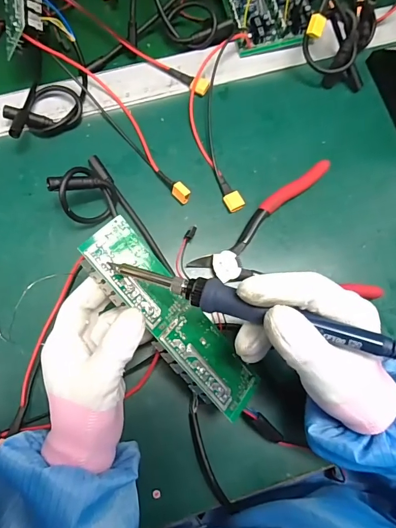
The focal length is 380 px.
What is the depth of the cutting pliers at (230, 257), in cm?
37.6
